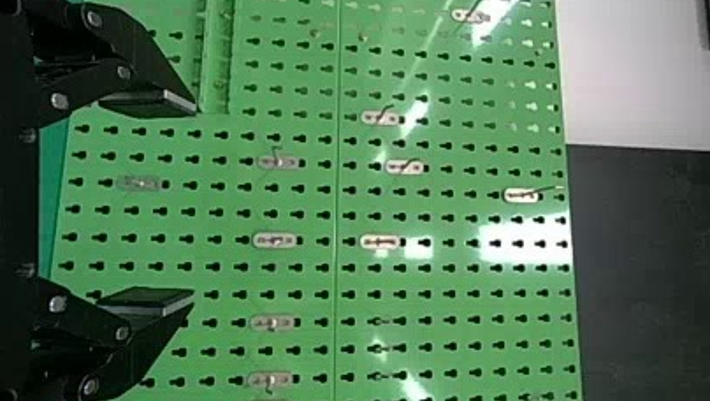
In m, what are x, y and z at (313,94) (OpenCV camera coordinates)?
(-0.091, -0.236, 0.840)

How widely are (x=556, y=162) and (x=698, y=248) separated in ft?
1.63

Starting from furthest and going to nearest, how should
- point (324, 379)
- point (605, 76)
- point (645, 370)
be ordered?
point (605, 76), point (645, 370), point (324, 379)

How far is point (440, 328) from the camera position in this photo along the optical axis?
2.638 ft

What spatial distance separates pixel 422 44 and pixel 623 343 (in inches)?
34.77

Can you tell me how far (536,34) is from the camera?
93.6cm

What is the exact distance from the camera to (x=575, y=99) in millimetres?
1035

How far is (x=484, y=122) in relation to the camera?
2.901ft

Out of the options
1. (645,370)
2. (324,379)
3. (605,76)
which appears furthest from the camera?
(605,76)

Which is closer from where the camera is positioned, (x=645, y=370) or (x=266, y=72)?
(x=266, y=72)

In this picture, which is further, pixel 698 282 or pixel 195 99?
pixel 698 282

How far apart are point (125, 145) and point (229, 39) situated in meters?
0.32

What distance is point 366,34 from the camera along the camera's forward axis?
875 millimetres

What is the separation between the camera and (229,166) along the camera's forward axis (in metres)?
0.80

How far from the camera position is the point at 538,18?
942mm

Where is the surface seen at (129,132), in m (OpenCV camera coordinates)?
(-0.466, -0.140, 0.779)

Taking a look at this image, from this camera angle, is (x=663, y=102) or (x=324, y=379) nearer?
(x=324, y=379)

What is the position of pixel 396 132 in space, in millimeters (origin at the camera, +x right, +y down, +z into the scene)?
(93, -152, 854)

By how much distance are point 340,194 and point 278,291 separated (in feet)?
0.78

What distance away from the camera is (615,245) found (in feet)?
3.14

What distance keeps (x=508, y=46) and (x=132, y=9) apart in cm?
86.3

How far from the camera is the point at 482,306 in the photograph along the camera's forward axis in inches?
32.36

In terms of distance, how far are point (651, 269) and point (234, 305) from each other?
3.368 feet
